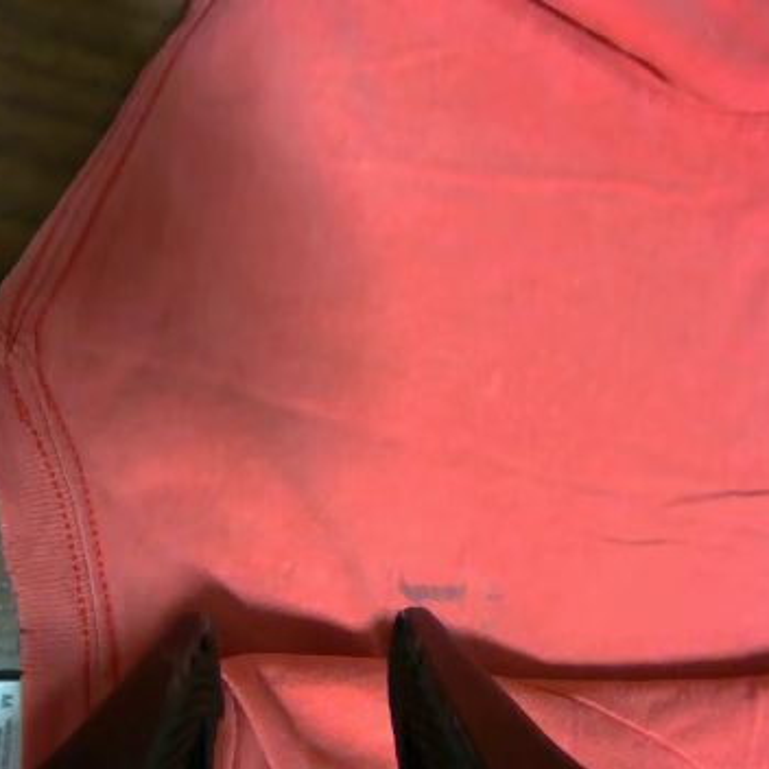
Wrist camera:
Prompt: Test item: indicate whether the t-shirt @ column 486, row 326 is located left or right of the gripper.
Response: right

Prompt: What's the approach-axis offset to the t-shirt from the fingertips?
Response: 13.7cm

